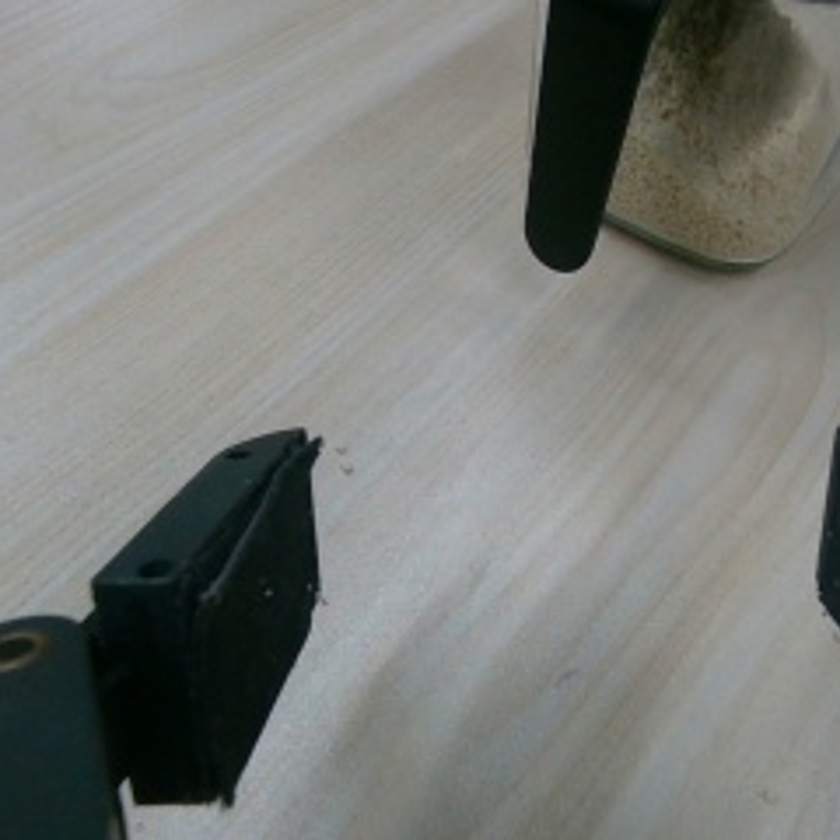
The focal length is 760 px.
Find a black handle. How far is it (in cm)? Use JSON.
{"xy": [596, 75], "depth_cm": 12.4}
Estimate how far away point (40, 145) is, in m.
0.20
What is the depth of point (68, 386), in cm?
15.7
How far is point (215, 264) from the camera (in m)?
0.18
